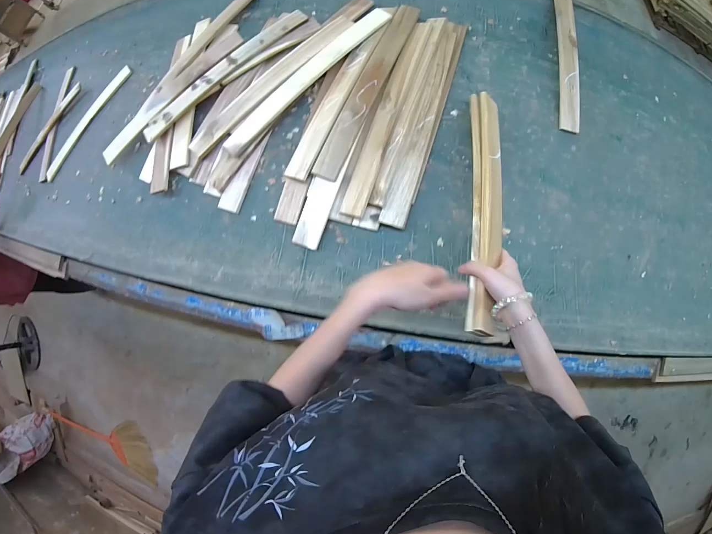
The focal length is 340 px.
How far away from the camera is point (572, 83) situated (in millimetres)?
500

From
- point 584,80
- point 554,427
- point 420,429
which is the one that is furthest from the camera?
point 584,80

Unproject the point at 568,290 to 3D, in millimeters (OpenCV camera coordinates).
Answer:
(384, 43, 525)

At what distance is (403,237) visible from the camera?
0.563 metres

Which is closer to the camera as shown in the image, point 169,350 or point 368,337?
point 368,337

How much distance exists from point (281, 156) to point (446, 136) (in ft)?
0.995

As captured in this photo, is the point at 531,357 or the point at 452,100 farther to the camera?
the point at 452,100

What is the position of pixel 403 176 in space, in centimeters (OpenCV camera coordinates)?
(7.8, -14.9, 53.9)

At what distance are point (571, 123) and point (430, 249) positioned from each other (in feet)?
1.281

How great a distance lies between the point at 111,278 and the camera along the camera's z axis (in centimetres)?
64.5

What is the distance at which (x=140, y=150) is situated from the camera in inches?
25.37

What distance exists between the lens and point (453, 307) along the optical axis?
1.725 ft

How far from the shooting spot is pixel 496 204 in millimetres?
455

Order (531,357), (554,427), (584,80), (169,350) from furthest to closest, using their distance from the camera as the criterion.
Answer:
(169,350)
(584,80)
(531,357)
(554,427)

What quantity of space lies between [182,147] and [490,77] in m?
0.627

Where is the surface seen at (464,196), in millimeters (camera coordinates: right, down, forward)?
(188, -123, 559)

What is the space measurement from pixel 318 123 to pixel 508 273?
1.301 feet

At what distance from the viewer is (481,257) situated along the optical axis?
16.61 inches

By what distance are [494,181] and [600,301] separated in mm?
322

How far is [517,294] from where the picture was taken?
362 mm

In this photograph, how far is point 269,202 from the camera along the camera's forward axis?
594 mm

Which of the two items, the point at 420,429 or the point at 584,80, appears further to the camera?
the point at 584,80

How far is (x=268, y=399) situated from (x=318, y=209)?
0.335 meters
